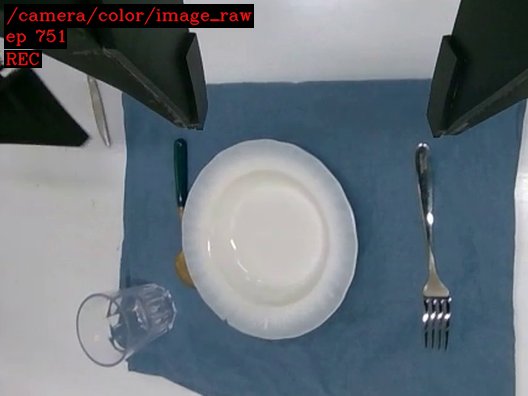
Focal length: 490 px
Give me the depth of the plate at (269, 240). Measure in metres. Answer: 0.539 meters
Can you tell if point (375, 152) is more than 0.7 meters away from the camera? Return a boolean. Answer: False
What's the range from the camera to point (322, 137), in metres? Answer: 0.503 meters
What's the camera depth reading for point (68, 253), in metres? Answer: 0.723 meters
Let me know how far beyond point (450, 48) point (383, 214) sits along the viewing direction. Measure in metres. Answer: 0.343 meters
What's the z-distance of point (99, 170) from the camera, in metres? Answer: 0.680 meters
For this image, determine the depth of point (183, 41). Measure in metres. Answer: 0.130 meters
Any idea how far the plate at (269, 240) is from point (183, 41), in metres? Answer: 0.420 meters
